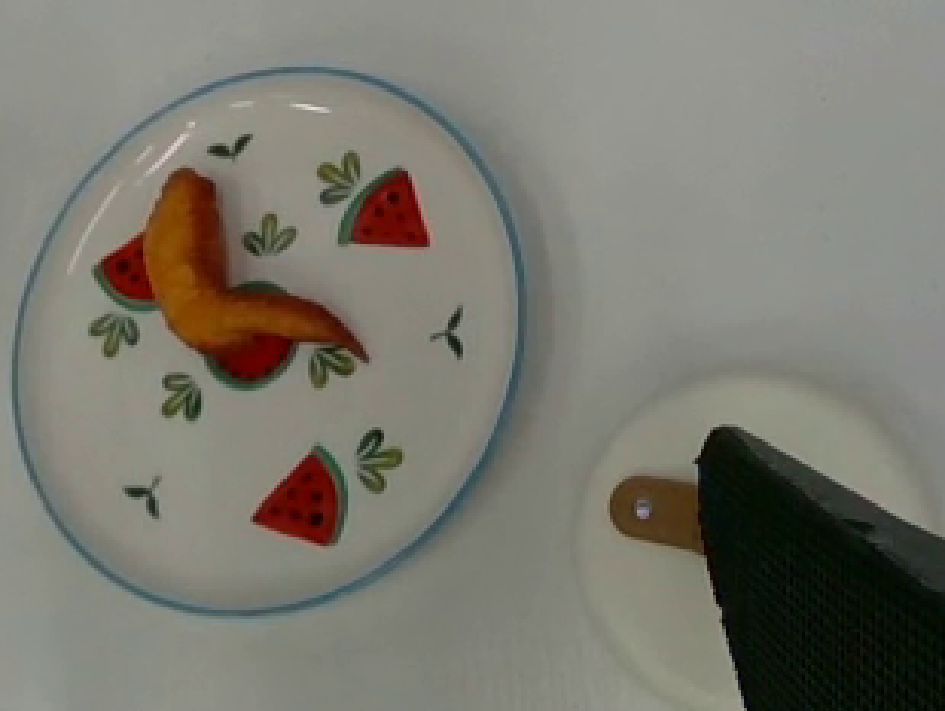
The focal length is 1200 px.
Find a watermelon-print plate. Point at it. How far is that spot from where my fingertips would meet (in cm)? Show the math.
Where the fingertips would meet: at (329, 441), depth ≈ 14.9 cm
Watermelon-print plate: at (260, 480), depth ≈ 42.7 cm
Forward = object depth - fingertip depth = 42.7 - 14.9 = 27.8 cm
Right of the fingertips ≈ -3.2 cm
Down from the fingertips ≈ 5.2 cm
Total distance = √(forward² + right² + down²) = √(27.8² + (-3.2)² + 5.2²) = 28.5 cm
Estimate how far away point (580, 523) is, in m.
0.38
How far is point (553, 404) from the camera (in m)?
0.40
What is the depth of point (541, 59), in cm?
44.5
